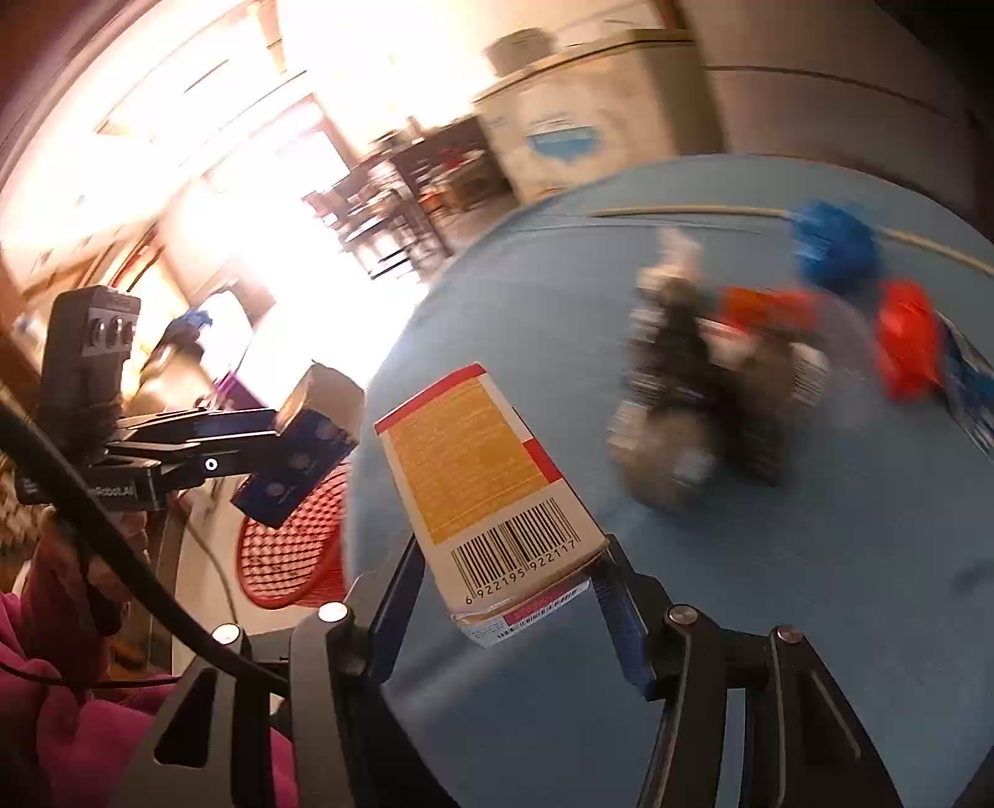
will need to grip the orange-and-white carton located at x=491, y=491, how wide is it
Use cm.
4.4 cm

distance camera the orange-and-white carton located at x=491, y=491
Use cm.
10.5 cm

